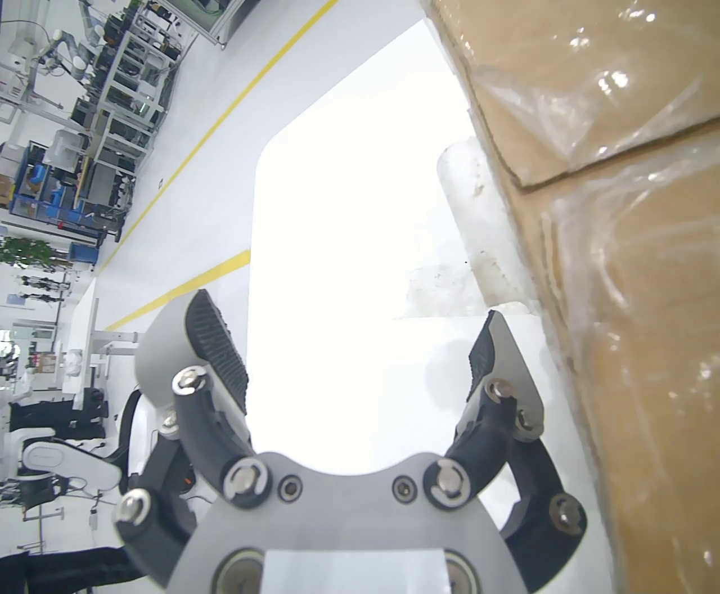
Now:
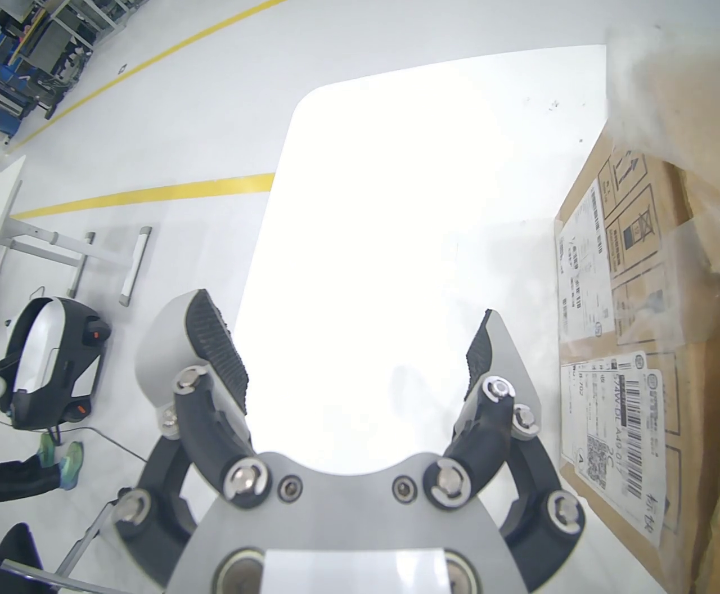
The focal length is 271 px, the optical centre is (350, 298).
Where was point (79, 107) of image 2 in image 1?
[137, 225]
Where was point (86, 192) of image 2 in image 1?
[157, 291]
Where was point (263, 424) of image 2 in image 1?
hidden
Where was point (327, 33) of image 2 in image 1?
[304, 89]
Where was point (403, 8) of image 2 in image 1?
[360, 38]
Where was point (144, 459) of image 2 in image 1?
hidden
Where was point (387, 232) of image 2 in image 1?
[343, 252]
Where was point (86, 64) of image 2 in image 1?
[134, 189]
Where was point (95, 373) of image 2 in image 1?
hidden
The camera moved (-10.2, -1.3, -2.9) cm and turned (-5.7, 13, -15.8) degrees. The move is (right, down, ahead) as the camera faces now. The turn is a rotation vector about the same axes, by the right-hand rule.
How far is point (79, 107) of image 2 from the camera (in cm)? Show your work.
In image 1: (137, 225)
Lens distortion: too large to triangulate
Depth by eye ≈ 250.5 cm
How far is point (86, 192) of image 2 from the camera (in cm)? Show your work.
In image 1: (157, 291)
Lens distortion: too large to triangulate
Depth by eye ≈ 195.1 cm
